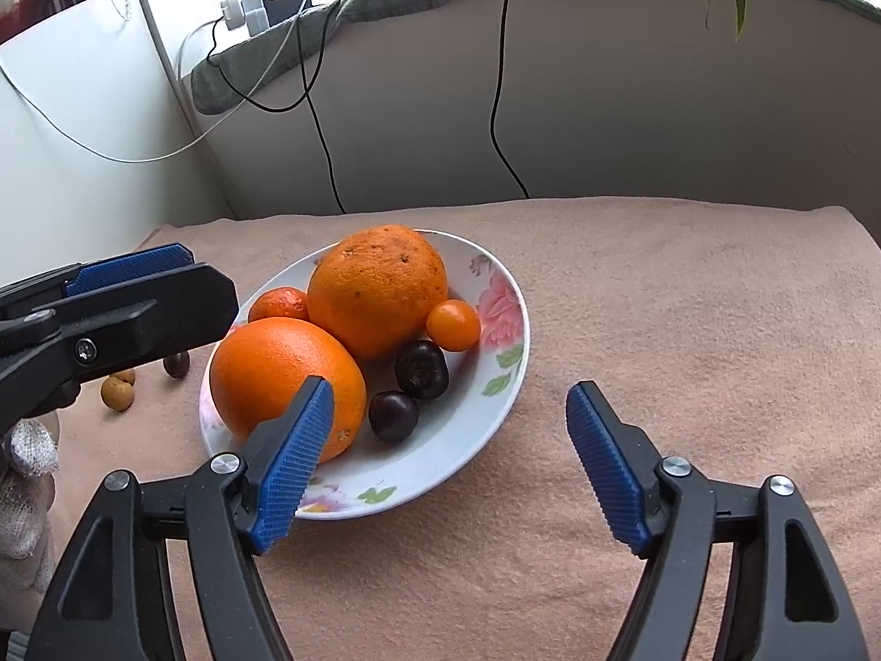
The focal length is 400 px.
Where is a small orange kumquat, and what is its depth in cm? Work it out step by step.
Location: (453, 324)
Edge pixels: (426, 321), (480, 329)
Apparent size = √((480 − 426)² + (329 − 321)²) = 55 px
True size ≈ 2.5 cm
Distance = focal length × true size / apparent size = 400 × 2.5 / 55 = 18.2 cm
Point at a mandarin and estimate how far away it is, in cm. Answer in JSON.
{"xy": [279, 305], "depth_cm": 19.8}
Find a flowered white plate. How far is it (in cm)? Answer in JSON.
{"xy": [497, 391], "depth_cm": 15.6}
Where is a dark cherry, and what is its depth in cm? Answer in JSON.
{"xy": [177, 365], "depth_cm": 23.5}
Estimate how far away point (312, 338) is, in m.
0.158
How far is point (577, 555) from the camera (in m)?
0.117
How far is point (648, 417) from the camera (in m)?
0.154
